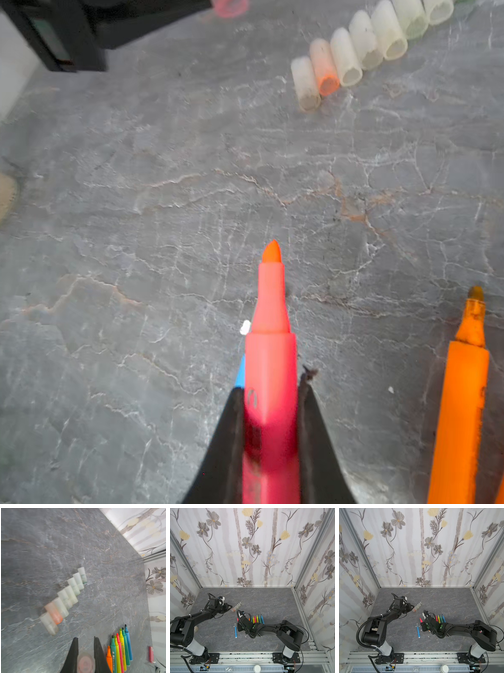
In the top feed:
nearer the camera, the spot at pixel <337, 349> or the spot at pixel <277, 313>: spot at pixel <277, 313>
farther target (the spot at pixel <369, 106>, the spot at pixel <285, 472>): spot at pixel <369, 106>
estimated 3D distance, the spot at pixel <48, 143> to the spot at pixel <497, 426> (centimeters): 45.3
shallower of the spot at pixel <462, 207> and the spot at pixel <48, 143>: spot at pixel <462, 207>
